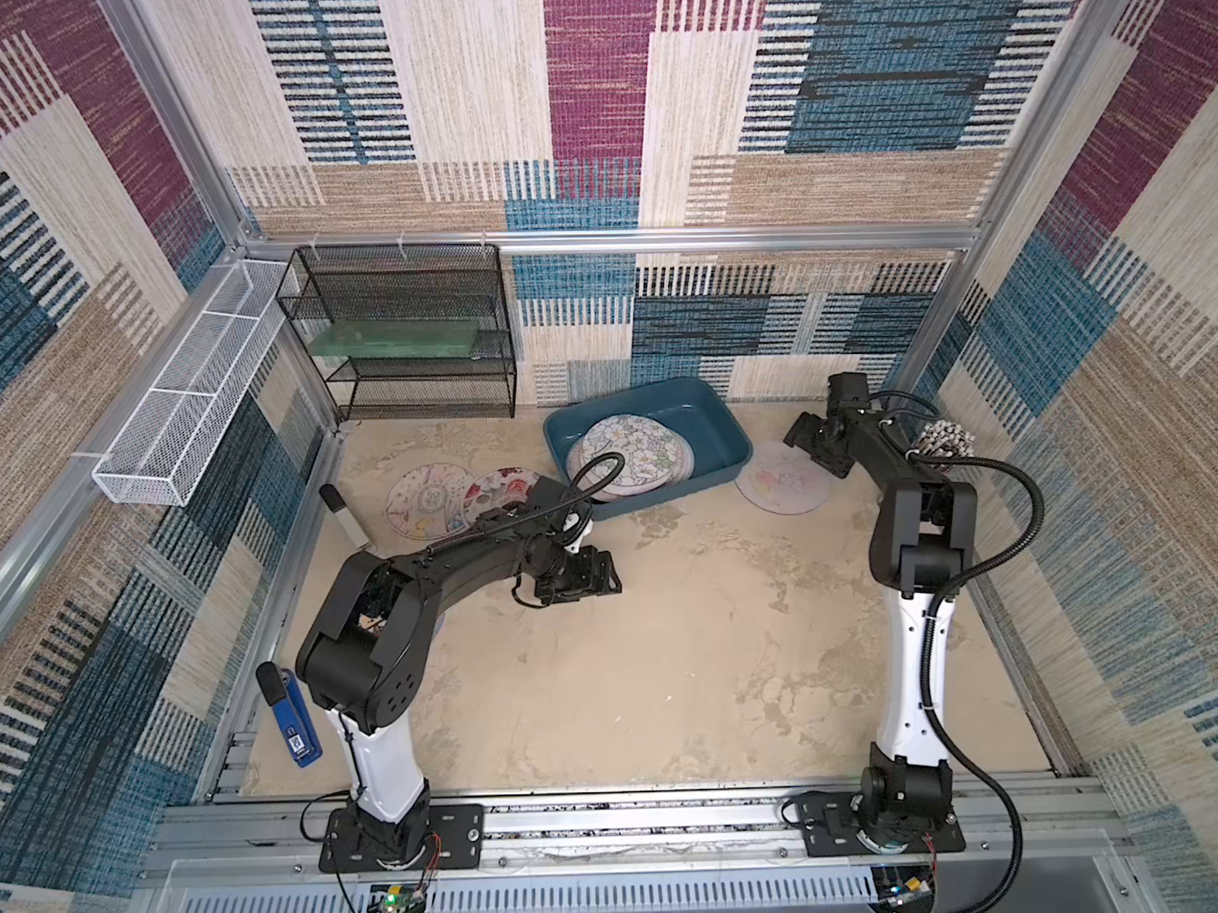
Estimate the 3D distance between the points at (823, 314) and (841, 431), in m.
0.34
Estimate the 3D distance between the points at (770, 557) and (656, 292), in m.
0.52
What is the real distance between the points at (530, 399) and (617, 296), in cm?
30.5
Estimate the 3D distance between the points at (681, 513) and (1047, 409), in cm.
56.8
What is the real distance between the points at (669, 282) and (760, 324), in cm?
20.7
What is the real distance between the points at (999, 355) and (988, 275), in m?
0.14
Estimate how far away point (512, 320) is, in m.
1.11
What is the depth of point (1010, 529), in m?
0.94
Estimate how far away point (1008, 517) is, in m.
0.95
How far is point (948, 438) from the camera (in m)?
0.92
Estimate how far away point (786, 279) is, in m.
1.05
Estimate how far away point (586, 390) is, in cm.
124.1
